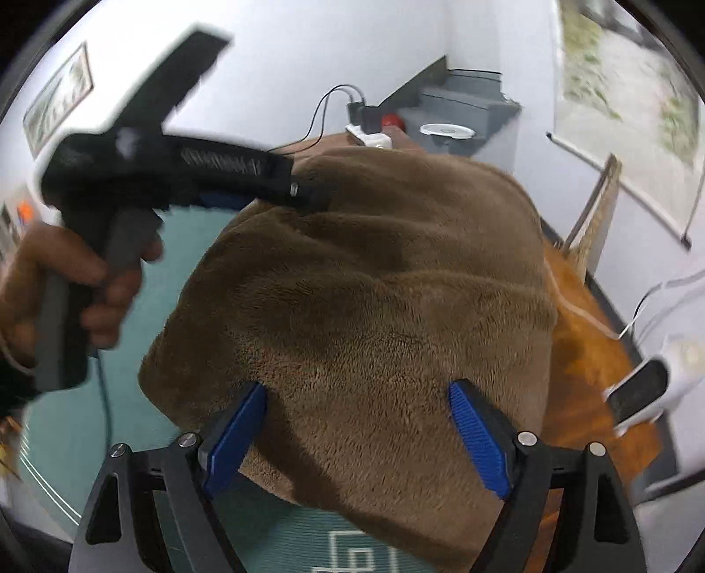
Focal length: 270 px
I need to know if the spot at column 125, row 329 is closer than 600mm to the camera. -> Yes.
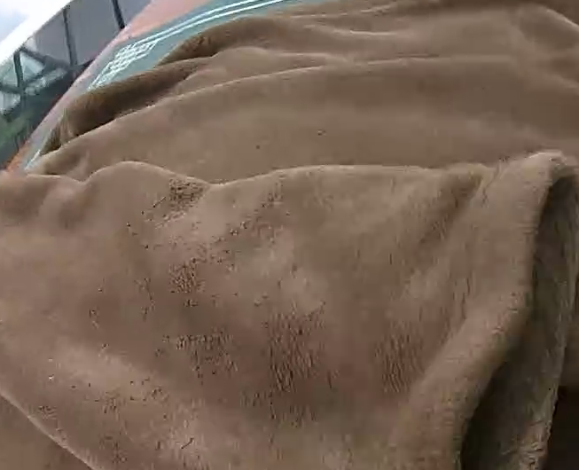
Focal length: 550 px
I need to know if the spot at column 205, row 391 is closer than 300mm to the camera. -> Yes.
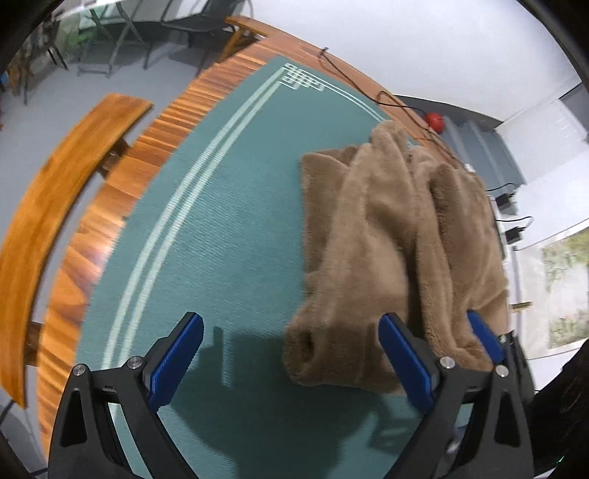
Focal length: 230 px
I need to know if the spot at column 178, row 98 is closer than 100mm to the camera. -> No.
